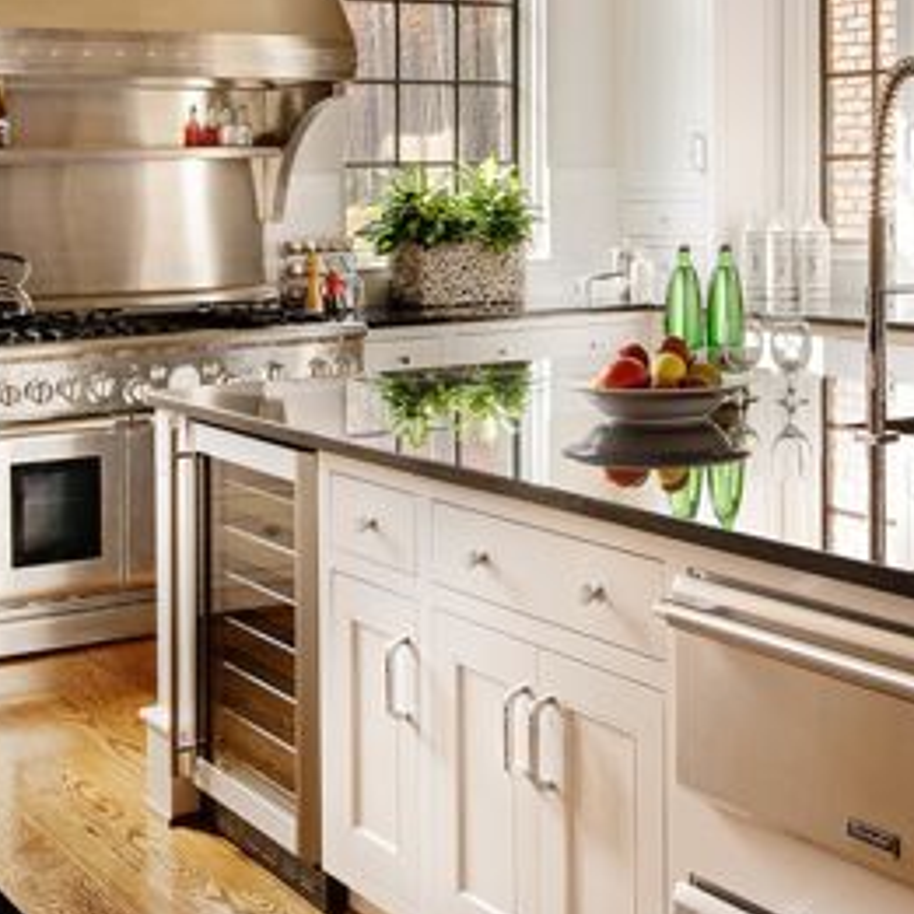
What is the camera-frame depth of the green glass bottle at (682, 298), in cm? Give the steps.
Opposite edges: (688, 245), (688, 350)
Real size across the line of sight ≈ 20.1 cm
Size in pixels = 350 - 245 = 105 px
Focal length ≈ 1880 px
Distance from the camera = focal length × real size / size in pixels = 1880 × 20.1 / 105 = 359.9 cm
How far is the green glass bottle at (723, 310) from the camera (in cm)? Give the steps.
Opposite edges: (725, 243), (725, 364)
Real size across the line of sight ≈ 22.8 cm
Size in pixels = 364 - 243 = 121 px
Distance from the camera = focal length × real size / size in pixels = 1880 × 22.8 / 121 = 354.2 cm
